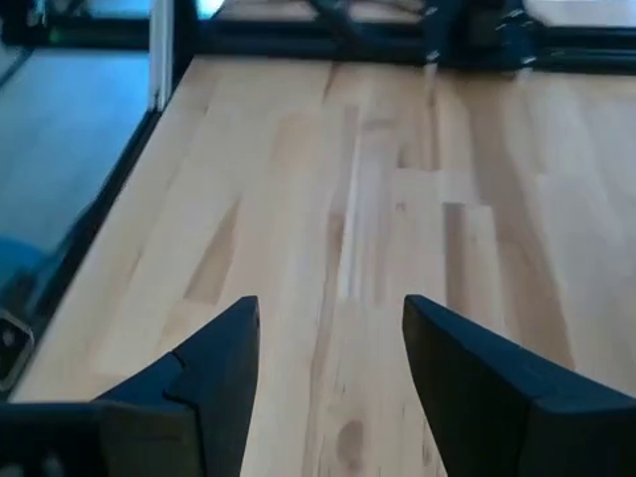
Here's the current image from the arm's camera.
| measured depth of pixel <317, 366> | 315 mm |
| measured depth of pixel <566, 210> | 399 mm |
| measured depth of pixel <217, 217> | 399 mm |
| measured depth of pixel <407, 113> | 483 mm |
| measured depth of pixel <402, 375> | 311 mm |
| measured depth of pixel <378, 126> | 472 mm |
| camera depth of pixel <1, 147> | 1544 mm |
